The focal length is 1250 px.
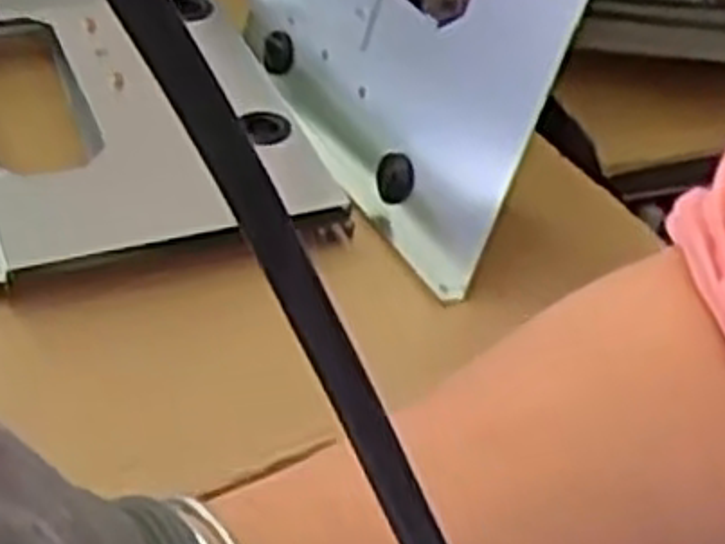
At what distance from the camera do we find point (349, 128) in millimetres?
598

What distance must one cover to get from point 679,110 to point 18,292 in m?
0.373

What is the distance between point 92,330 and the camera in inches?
19.40

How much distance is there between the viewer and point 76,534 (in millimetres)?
206

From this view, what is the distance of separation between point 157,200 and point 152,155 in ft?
0.093

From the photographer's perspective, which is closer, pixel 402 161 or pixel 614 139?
pixel 402 161

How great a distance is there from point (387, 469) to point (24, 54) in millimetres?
516

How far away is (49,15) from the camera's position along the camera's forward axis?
0.625 metres

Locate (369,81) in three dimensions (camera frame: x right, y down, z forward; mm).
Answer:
(3, -87, 577)

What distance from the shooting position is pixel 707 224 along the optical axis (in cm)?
33.1

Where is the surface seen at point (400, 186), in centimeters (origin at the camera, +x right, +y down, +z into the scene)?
(1.7, -3.8, 56.0)

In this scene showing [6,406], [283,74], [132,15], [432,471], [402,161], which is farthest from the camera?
[283,74]

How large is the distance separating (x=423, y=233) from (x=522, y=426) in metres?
0.251

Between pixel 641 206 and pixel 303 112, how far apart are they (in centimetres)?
21.5

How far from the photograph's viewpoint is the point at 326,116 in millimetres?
615

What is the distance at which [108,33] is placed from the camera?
0.609 metres

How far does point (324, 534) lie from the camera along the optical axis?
268mm

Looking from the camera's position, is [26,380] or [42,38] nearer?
[26,380]

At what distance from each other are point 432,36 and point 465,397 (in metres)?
0.268

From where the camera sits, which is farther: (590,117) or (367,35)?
(590,117)

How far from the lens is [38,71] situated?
25.84 inches

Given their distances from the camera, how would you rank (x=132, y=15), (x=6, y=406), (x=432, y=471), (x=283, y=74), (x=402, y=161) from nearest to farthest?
(x=132, y=15)
(x=432, y=471)
(x=6, y=406)
(x=402, y=161)
(x=283, y=74)

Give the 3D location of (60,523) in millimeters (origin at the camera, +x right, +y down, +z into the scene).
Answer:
(-50, 42, 204)
